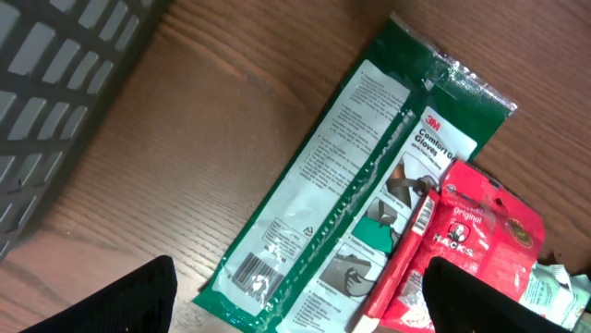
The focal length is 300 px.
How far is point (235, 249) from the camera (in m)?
0.260
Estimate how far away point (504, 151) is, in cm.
28.8
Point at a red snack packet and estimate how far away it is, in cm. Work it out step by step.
Pixel: (485, 231)
Endpoints: (421, 243), (524, 290)
Size in the image = √((524 - 421)² + (290 - 243)²) = 113 px
True size ≈ 9.4 cm
Depth = focal length · true size / size in the image = 300 · 9.4 / 113 = 25.0 cm
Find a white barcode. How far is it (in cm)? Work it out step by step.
Pixel: (257, 278)
Endpoints: (239, 266), (274, 291)
Size in the image = √((274 - 239)² + (291 - 266)²) = 43 px
True size ≈ 3.7 cm
Depth = focal length · true size / size in the image = 300 · 3.7 / 43 = 25.8 cm
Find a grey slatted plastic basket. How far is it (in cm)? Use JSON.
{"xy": [72, 41], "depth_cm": 16.0}
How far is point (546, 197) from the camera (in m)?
0.293
